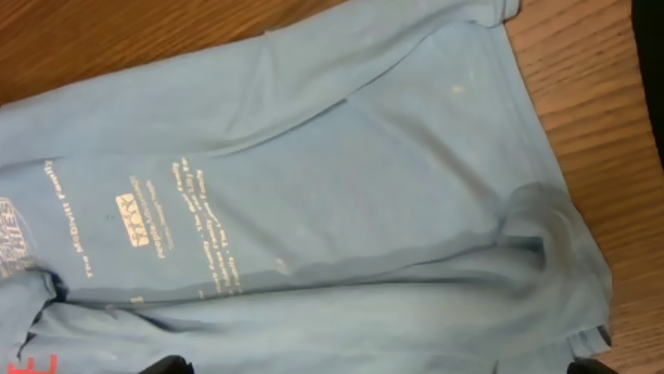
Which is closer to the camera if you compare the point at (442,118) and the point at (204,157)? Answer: The point at (442,118)
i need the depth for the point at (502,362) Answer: 293 mm
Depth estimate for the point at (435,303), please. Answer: 304 mm
